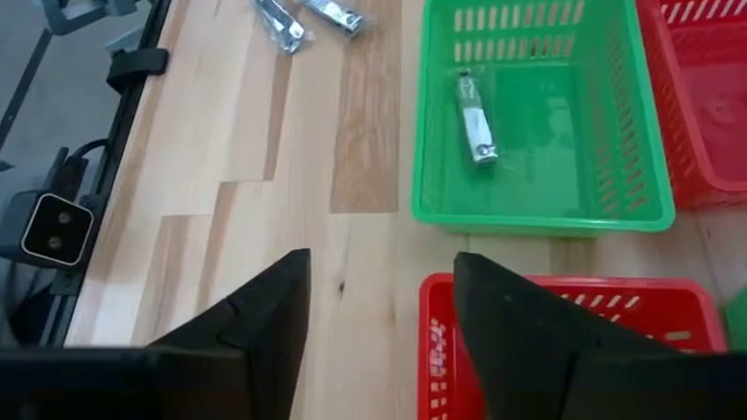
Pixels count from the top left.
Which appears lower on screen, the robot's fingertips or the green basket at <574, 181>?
The robot's fingertips

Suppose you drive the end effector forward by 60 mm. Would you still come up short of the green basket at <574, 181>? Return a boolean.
True

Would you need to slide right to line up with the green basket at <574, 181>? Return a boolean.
True

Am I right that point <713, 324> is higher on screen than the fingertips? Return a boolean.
False

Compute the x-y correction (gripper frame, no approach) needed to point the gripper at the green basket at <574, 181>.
Right: 129 mm and down: 23 mm

